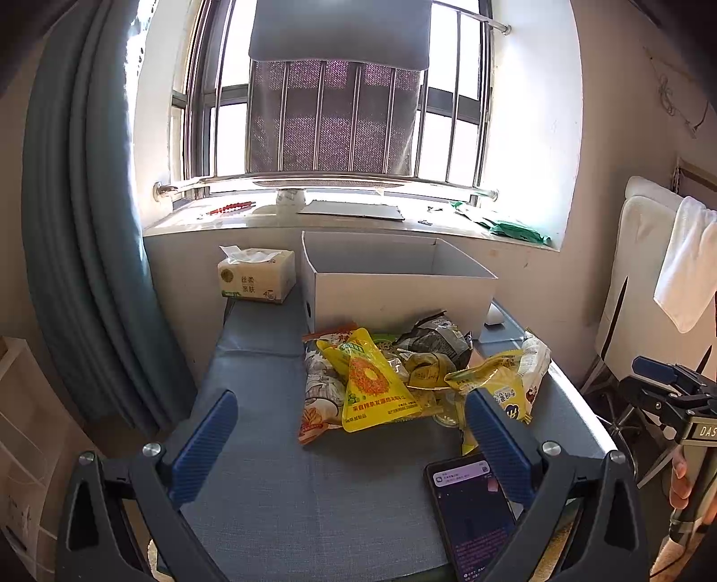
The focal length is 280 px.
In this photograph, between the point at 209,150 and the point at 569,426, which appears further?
the point at 209,150

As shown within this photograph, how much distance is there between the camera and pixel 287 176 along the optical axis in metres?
0.884

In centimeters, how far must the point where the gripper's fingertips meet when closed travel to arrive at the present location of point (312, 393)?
16.5

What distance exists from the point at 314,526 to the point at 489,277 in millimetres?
400

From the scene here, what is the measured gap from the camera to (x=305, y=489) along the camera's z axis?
0.217 metres

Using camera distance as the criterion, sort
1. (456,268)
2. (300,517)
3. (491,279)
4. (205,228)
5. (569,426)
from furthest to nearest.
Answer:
(205,228), (456,268), (491,279), (569,426), (300,517)

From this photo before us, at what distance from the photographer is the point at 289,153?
0.857 metres

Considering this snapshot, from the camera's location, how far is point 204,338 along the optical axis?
676mm

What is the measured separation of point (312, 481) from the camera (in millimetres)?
226

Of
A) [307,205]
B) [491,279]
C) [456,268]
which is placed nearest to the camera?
[491,279]

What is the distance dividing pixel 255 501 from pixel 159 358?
53.9cm

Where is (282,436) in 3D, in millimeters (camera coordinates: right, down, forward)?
(-76, 137, 268)

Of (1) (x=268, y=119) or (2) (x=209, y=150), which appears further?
(2) (x=209, y=150)

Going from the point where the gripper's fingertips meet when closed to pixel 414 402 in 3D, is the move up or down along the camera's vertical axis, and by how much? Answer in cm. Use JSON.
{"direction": "down", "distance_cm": 6.2}

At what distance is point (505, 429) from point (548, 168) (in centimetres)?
96.2

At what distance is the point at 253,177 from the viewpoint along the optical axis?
867 mm

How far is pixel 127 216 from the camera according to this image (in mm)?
392

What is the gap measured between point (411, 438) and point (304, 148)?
0.950 m

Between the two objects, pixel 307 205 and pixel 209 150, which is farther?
pixel 209 150

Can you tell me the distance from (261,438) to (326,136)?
947 millimetres

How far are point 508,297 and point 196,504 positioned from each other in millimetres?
846

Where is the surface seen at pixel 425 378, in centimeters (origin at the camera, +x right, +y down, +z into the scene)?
(7.4, 7.1, 27.1)

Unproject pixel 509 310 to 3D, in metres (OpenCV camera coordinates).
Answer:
(0.479, 0.004, 0.749)

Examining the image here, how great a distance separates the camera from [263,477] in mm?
222

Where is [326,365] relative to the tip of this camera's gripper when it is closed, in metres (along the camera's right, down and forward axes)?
(-0.030, 0.029, 0.180)

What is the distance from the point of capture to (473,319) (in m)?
0.423

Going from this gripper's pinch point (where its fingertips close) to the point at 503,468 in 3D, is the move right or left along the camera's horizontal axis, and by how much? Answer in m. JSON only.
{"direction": "right", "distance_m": 0.050}
